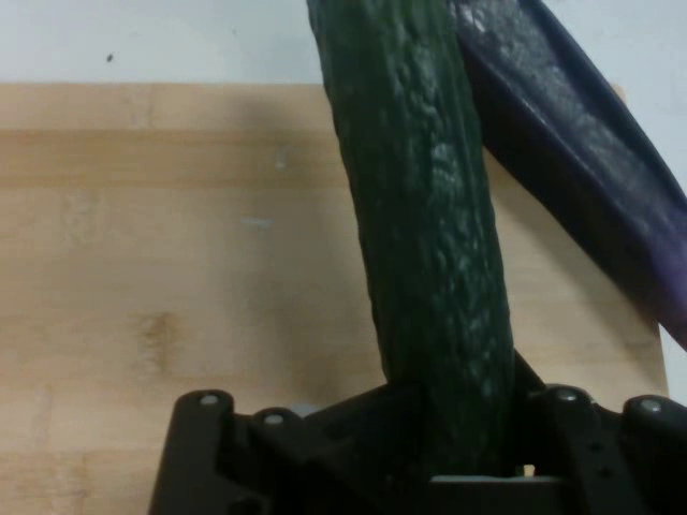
I'd like the distance from the camera to the board at (162,269).
23.1 cm.
Which is further into the scene, the point at (190,365) or the cucumber at (429,237)?
The point at (190,365).
20 cm — is the point at (492,313) closer than that to the camera? Yes or no?
Yes.
What distance separates the point at (136,160) from the camera?
24.0 cm.
